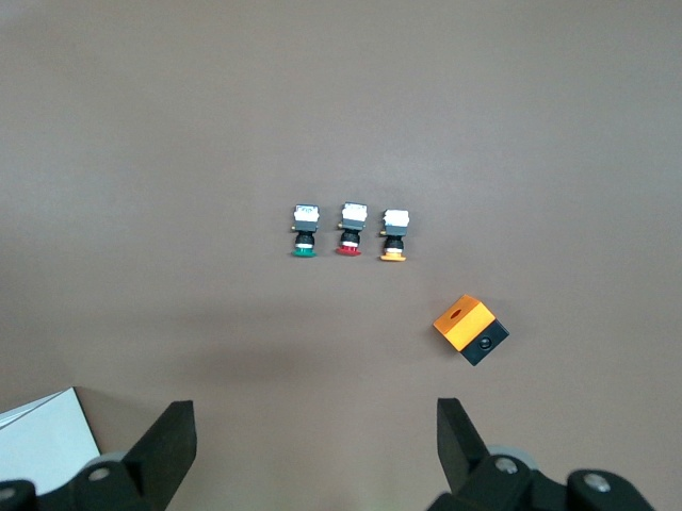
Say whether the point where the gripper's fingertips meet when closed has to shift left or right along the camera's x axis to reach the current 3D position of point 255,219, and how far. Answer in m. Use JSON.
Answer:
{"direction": "left", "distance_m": 0.128}

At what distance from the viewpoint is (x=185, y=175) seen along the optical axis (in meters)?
0.64

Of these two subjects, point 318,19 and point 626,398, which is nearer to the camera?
point 318,19

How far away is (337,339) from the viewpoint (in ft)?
2.19

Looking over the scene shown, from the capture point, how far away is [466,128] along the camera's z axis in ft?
2.11

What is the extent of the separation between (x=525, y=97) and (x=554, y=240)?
0.23 metres

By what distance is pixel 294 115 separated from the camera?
63.8 cm

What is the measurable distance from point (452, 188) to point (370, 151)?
0.14 metres

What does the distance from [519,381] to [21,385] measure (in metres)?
0.81

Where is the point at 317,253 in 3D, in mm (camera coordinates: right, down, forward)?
(-42, -5, 657)

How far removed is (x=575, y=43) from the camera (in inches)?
24.96

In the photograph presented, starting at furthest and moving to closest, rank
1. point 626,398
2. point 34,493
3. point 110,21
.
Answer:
point 626,398, point 110,21, point 34,493

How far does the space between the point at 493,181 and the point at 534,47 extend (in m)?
0.21

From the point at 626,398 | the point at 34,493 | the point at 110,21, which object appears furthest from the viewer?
the point at 626,398

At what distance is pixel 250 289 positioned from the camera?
0.66 metres

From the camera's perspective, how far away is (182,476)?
142 mm

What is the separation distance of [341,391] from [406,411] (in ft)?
0.37

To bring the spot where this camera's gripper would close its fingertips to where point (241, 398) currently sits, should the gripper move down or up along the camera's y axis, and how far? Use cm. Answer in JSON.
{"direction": "down", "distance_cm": 17.2}

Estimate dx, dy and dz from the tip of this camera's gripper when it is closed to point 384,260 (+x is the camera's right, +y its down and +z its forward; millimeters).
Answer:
(75, -55, 495)

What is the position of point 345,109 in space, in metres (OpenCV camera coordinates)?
(0.004, -0.230, 0.638)

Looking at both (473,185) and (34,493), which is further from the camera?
(473,185)

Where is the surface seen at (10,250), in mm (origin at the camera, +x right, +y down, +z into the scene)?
(-530, -10, 649)

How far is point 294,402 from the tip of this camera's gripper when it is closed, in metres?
0.55

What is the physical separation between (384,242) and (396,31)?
0.33m

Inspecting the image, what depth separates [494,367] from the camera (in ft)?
2.21

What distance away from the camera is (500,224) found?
25.81 inches
